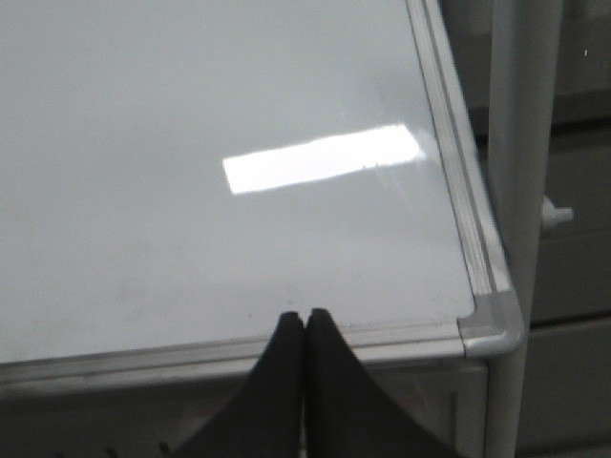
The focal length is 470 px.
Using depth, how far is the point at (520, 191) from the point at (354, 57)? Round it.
A string stretched from the point at (520, 191) to the point at (354, 57) would measure 14 cm.
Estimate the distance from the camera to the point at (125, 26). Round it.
The depth of the point at (125, 26) is 33 cm.
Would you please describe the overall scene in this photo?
A large, pale, glossy board with a light-coloured frame and a rounded corner fills most of the view, with a bright reflection on its surface. An upright post stands beside it on the right against a dim grey background. A dark, pointed shape rises from the bottom edge of the photo.
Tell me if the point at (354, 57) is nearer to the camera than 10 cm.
No.
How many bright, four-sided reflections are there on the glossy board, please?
There is one bright reflection on the board.
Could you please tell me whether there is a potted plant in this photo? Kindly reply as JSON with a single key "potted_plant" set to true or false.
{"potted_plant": false}
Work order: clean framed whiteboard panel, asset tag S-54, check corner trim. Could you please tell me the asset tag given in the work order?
The asset tag is S-54.
